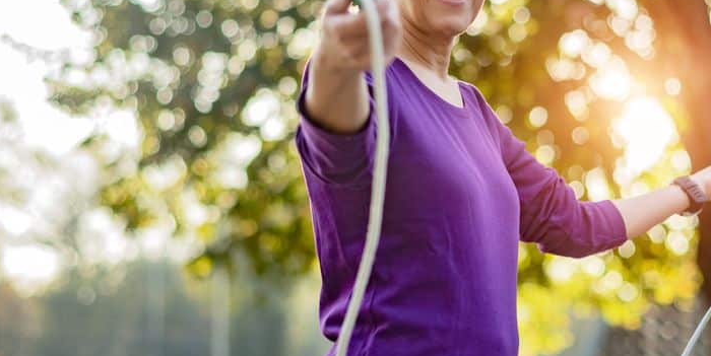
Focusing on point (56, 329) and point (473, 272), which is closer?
point (473, 272)

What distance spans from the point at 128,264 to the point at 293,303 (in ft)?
29.9

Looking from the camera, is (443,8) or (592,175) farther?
(592,175)

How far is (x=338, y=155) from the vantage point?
162 cm

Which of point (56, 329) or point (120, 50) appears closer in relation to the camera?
point (120, 50)

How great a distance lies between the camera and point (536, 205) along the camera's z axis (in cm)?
225

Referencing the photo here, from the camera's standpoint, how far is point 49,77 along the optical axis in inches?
460

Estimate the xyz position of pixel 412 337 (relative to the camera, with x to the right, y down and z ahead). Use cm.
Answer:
(7, 20, 177)

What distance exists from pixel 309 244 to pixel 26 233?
9954 mm

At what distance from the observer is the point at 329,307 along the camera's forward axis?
1.88 meters

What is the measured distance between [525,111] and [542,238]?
9.29 metres

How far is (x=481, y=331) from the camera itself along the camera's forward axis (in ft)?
5.97

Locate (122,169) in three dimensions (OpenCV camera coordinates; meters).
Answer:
(-2.05, -0.07, 12.68)

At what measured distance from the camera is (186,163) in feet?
38.1

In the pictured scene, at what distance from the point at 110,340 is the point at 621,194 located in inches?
2079

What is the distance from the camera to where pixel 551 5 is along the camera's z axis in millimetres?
9936

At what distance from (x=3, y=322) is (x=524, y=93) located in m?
42.2

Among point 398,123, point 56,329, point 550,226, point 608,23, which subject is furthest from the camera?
point 56,329

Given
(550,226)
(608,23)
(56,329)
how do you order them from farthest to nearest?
(56,329) > (608,23) > (550,226)

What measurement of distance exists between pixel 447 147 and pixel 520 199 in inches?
17.3

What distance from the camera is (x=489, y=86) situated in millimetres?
11455

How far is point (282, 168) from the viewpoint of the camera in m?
12.3

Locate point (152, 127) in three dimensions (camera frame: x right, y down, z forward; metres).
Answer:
(-1.62, -0.41, 11.51)
